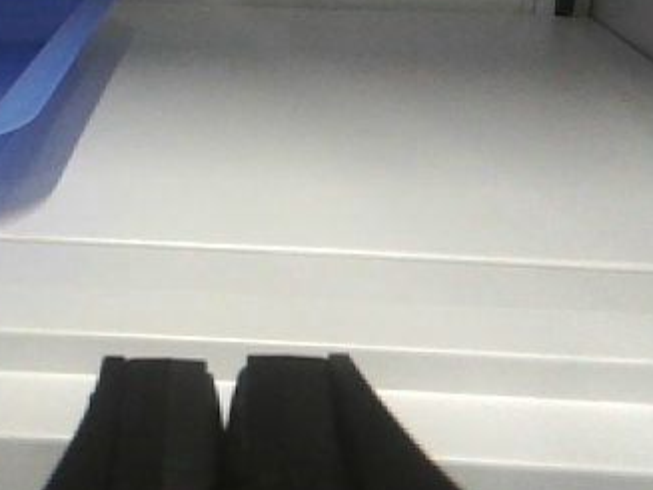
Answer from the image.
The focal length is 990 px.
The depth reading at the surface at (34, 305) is 23.6 centimeters.
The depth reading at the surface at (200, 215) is 28.9 centimeters.
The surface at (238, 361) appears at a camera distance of 23.5 centimeters.
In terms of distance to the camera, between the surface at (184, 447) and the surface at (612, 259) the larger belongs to the surface at (612, 259).
